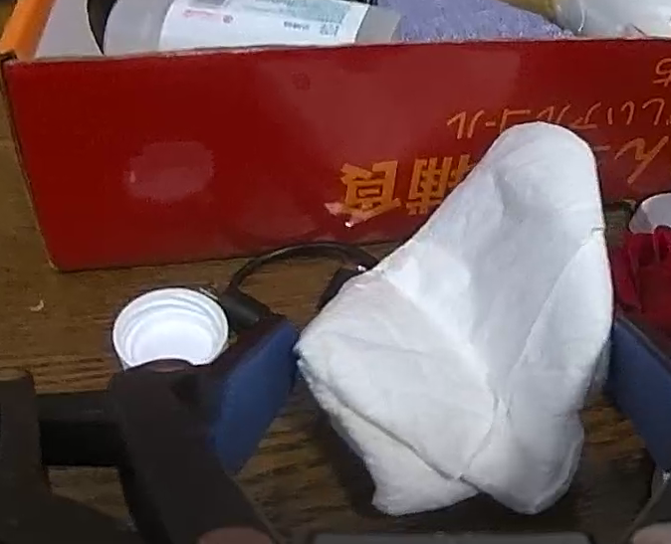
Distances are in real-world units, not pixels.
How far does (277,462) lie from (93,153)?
0.090 metres

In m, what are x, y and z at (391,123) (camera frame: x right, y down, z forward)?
(0.015, -0.039, 0.195)

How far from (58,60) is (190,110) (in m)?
0.036

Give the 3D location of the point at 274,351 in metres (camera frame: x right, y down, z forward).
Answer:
(-0.012, 0.015, 0.140)

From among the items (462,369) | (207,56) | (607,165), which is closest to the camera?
(462,369)

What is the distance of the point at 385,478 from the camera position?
0.145 meters

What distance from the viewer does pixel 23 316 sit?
203 mm

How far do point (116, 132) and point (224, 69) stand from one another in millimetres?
33

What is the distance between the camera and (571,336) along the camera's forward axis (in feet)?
0.444

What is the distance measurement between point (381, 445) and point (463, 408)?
0.058 feet

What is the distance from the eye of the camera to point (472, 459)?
14.1cm

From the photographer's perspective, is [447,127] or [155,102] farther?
[447,127]

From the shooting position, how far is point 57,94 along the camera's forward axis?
0.565ft

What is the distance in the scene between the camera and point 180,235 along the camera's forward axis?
21.1 cm

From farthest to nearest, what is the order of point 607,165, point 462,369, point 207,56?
point 607,165, point 207,56, point 462,369

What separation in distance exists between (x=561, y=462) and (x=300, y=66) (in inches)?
4.33

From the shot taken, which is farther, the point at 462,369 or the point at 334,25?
the point at 334,25

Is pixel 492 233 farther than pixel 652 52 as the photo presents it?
No

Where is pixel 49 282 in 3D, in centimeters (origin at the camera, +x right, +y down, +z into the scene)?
(-8.7, 0.6, 21.4)

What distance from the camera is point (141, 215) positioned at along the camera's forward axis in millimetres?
203

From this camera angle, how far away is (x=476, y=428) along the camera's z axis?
0.141 m

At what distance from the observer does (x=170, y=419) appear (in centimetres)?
9.2

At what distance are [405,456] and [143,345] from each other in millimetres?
75
